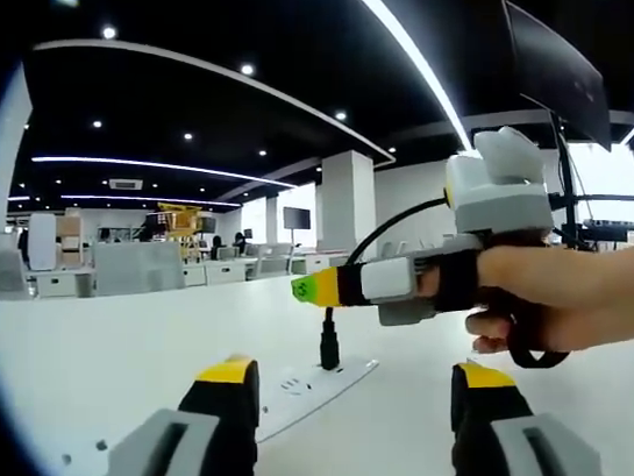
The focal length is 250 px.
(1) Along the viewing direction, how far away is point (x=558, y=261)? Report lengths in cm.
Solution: 7.1 centimetres
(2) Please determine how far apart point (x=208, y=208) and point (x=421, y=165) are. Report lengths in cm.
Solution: 574.4 centimetres
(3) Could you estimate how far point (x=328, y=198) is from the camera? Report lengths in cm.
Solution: 452.5 centimetres
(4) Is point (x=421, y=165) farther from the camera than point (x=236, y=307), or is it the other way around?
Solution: Point (x=421, y=165)
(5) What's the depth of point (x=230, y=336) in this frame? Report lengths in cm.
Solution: 28.9 centimetres
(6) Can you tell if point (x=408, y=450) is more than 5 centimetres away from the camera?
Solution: Yes
